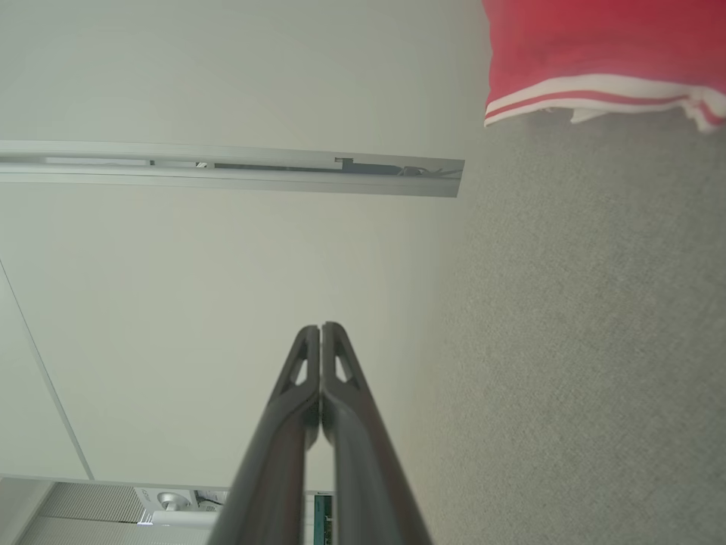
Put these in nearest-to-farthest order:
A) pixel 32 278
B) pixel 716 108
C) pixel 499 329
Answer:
pixel 716 108, pixel 499 329, pixel 32 278

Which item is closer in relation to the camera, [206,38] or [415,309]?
[206,38]

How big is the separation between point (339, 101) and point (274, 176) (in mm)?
185

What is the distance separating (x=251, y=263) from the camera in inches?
32.04

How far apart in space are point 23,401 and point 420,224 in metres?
1.191

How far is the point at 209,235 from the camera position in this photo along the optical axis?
2.559ft

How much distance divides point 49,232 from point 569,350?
38.02 inches

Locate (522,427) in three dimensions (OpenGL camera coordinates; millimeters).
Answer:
(110, -108, -265)

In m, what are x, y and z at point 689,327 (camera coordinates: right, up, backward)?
(0.132, -0.023, -0.162)

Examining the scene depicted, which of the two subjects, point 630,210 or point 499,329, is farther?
point 499,329

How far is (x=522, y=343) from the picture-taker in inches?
10.78

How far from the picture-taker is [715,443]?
0.484 feet

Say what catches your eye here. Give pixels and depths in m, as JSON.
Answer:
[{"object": "garment", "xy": [628, 45], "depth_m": 0.161}]

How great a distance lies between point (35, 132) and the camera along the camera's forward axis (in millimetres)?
668

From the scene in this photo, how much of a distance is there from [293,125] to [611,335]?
63.8 cm

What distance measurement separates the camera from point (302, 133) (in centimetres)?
70.9

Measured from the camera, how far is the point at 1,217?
0.719 meters

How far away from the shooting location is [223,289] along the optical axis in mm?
838
